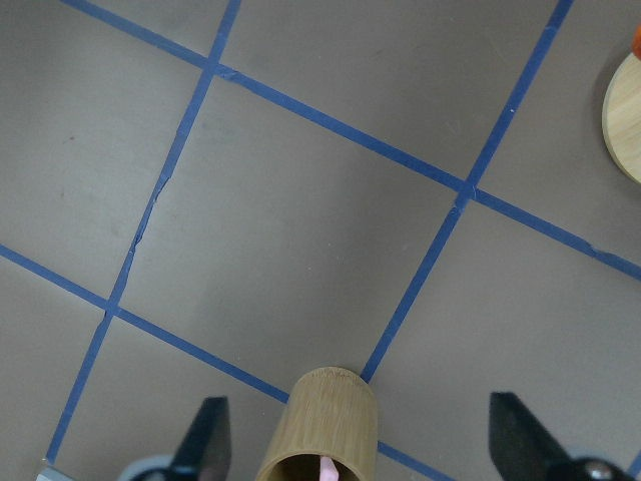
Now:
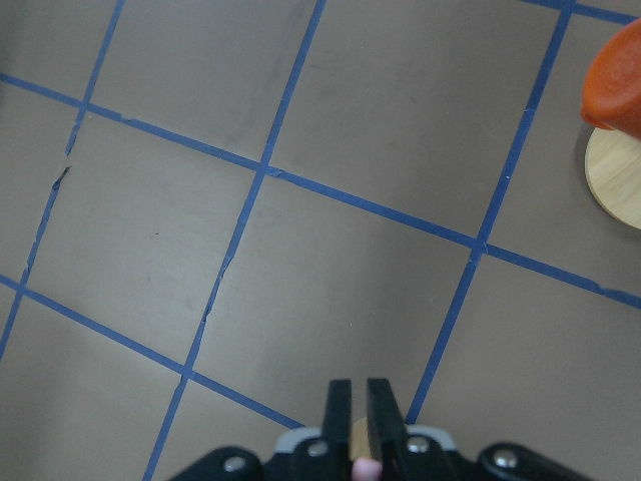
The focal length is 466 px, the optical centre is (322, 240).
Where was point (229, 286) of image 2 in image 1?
[165, 212]
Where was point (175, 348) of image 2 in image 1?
[97, 280]
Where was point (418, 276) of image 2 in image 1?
[392, 219]
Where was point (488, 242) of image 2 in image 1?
[478, 186]
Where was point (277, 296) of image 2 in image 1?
[224, 228]
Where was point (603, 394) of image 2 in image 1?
[574, 361]
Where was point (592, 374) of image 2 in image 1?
[566, 340]
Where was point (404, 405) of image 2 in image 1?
[361, 359]
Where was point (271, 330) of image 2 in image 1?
[215, 267]
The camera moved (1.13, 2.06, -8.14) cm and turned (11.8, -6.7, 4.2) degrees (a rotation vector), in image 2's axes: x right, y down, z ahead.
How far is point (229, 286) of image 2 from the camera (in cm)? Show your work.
Match in image 1: (165, 212)
Lens distortion: small
Without the rotation = (165, 212) rotated by (-11.8, 6.7, -4.2) degrees = (224, 317)
Disparity in y = 317 − 286 = 31 px
Pixels from centre = 317 − 240 = 77 px
Depth = (focal length × move down − pixels from centre × move ahead) ÷ disparity = (466 × 2.06 − 77 × (-8.14)) ÷ 31 = (959.96 − (-626.78)) ÷ 31 = 1586.74 ÷ 31 = 51.2 cm
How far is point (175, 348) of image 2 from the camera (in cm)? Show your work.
Match in image 1: (97, 280)
Lens distortion: small
Without the rotation = (97, 280) rotated by (-11.8, 6.7, -4.2) degrees = (160, 390)
Disparity in y = 390 − 348 = 42 px
Pixels from centre = 390 − 240 = 150 px
Depth = (focal length × move down − pixels from centre × move ahead) ÷ disparity = (466 × 2.06 − 150 × (-8.14)) ÷ 42 = (959.96 − (-1221)) ÷ 42 = 2180.96 ÷ 42 = 51.9 cm
